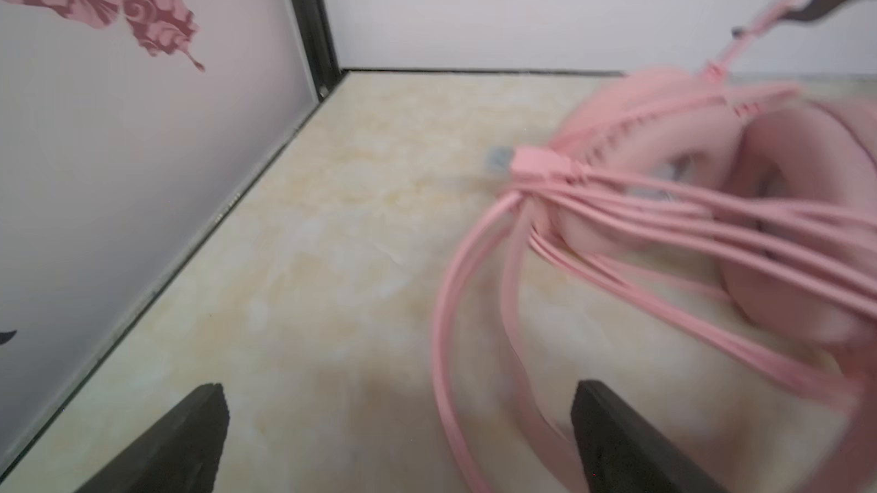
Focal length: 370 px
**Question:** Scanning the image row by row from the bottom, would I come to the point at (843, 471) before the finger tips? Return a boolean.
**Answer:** true

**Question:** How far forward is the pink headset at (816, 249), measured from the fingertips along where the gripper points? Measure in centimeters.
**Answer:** 4.5 cm

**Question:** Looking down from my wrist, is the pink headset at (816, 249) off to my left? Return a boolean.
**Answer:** false

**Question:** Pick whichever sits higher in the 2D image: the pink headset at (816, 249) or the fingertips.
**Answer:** the pink headset at (816, 249)

